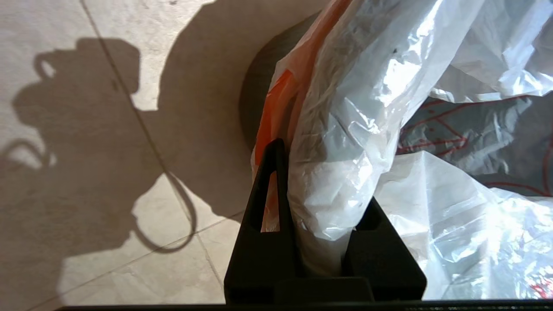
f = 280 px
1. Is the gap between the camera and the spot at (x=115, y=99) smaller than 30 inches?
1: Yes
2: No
1
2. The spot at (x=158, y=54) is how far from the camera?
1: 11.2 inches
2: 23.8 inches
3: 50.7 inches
1
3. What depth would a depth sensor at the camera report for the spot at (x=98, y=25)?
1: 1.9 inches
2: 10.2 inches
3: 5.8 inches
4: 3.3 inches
2
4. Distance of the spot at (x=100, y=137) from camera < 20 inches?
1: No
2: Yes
2
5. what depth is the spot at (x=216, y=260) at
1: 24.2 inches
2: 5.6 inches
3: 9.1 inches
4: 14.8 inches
4
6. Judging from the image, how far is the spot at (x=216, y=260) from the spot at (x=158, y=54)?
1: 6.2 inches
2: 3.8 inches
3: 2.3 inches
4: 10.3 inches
4
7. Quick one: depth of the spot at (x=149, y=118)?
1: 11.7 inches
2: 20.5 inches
1
